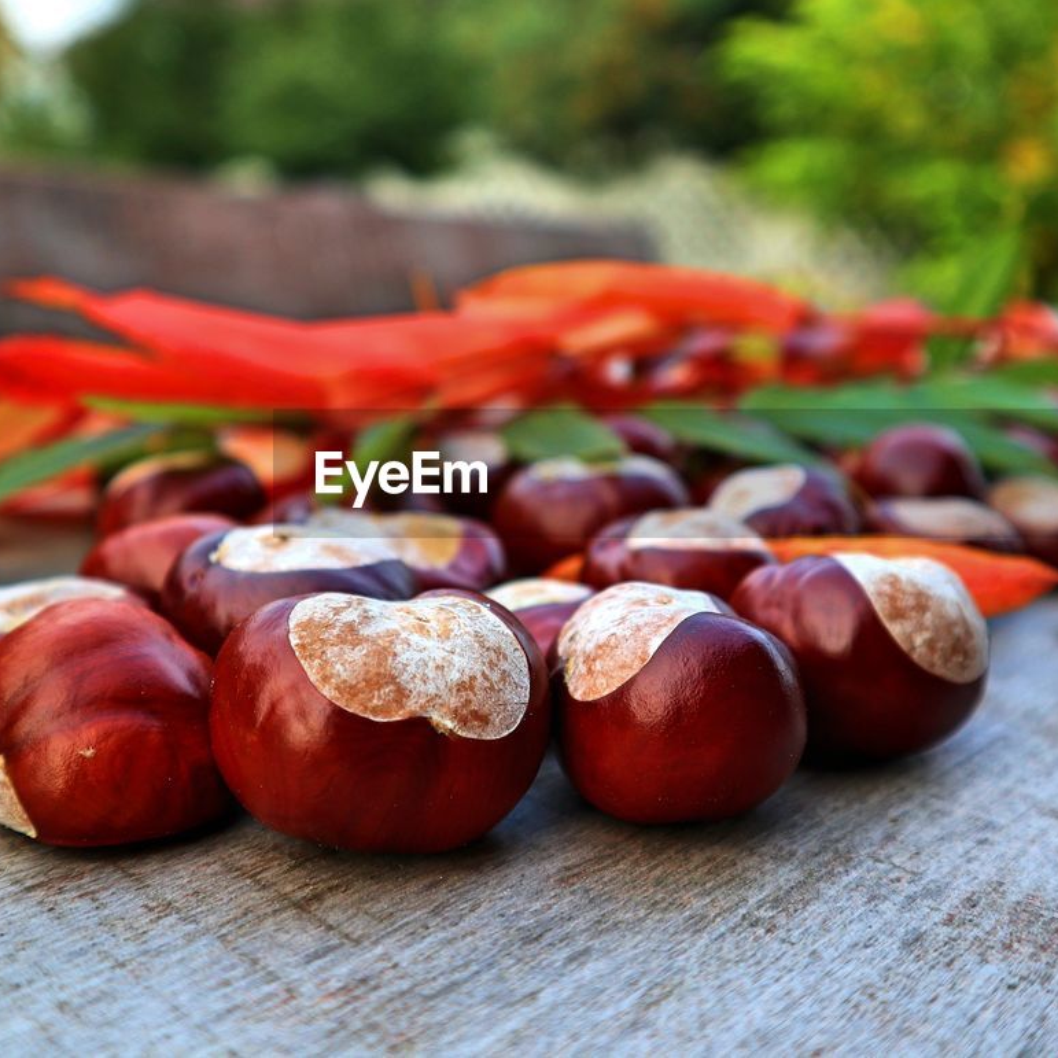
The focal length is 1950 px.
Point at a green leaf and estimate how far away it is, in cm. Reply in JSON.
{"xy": [914, 405], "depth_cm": 33.2}
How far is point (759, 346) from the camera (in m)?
0.369
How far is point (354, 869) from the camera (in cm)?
20.0
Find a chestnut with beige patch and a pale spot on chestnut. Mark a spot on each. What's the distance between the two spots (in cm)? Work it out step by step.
Chestnut with beige patch: pixel (380, 718), depth ≈ 19.3 cm
Pale spot on chestnut: pixel (415, 662), depth ≈ 19.7 cm
Difference in the image plane ≈ 0.6 cm
Depth difference = 19.7 − 19.3 = 0.4 cm
Distance = √(difference in the image plane² + depth difference²) = √(0.6² + 0.4²) = 0.7 cm
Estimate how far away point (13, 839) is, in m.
0.205
